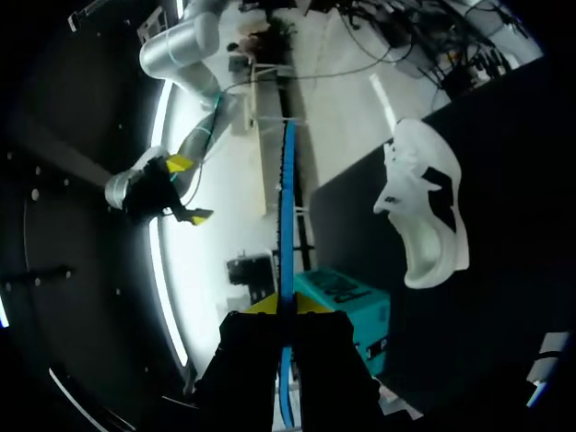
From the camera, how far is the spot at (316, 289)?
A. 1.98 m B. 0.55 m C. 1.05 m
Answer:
B
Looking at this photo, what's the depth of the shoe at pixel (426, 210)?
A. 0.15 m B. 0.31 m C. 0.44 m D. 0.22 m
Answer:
D
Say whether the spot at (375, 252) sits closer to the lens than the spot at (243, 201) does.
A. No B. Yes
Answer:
B
